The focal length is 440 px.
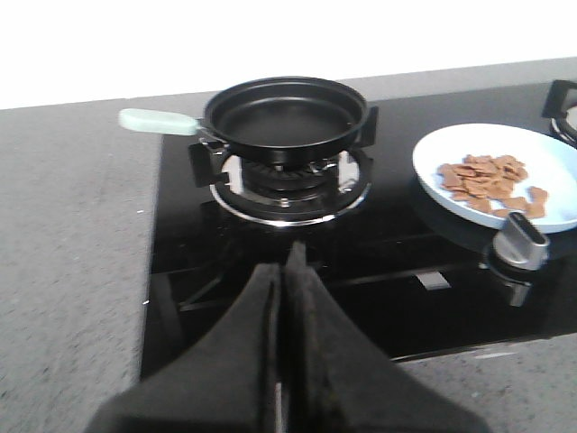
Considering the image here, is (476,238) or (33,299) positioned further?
(476,238)

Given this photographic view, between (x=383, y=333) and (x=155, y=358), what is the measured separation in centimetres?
16.6

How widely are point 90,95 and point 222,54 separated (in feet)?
0.690

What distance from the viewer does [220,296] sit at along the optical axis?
0.361 metres

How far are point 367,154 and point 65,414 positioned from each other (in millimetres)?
391

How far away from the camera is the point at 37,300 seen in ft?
1.212

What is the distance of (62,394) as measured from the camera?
0.994 ft

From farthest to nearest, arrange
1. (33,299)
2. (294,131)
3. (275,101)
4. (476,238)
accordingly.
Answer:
(275,101), (294,131), (476,238), (33,299)

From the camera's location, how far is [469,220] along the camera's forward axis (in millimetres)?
427

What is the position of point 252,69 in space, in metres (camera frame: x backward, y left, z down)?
(-0.699, 0.058, -0.201)

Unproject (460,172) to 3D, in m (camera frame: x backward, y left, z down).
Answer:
(-0.465, -0.179, -0.025)

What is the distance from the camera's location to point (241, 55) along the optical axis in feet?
2.242

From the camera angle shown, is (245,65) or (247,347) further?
(245,65)

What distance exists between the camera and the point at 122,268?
396 mm

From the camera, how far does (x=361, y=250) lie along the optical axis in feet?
1.309

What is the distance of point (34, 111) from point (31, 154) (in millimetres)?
132

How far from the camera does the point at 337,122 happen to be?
465 mm

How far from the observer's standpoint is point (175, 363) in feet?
0.230

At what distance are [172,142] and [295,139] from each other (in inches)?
7.83

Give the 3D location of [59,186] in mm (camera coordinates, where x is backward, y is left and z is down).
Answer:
(-502, 259, -12)

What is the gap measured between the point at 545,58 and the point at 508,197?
475mm

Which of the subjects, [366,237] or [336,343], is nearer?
[336,343]

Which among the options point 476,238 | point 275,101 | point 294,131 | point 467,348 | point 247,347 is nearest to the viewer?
point 247,347
